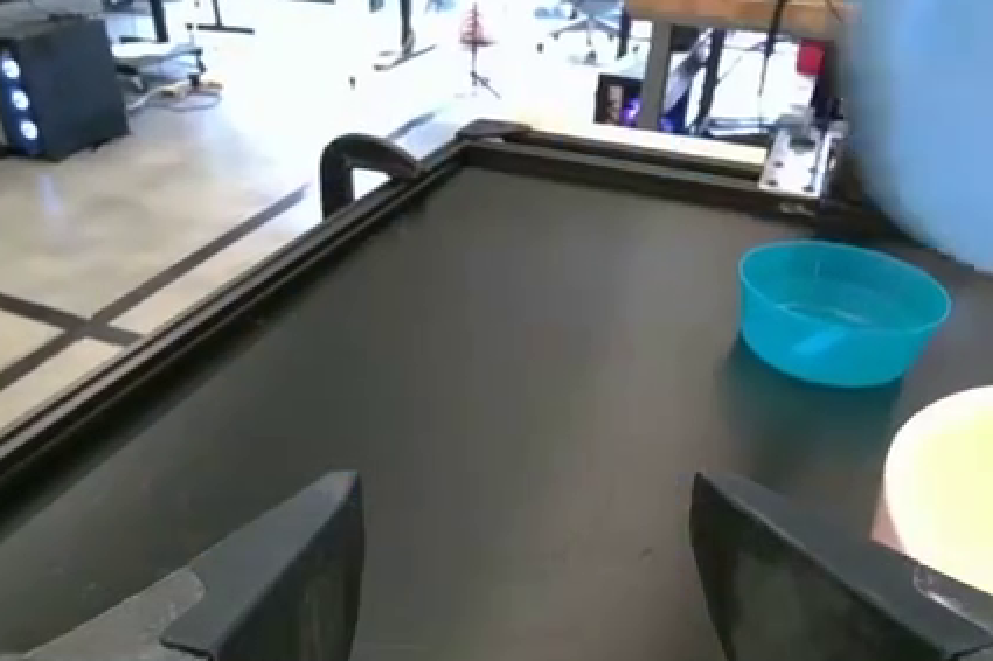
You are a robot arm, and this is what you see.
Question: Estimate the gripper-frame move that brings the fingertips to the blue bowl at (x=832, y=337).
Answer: 19.4 cm to the right, then 6.6 cm down, then 29.9 cm forward

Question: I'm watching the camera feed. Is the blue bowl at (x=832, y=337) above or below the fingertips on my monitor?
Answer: above

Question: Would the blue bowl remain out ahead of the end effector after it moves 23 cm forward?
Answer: yep

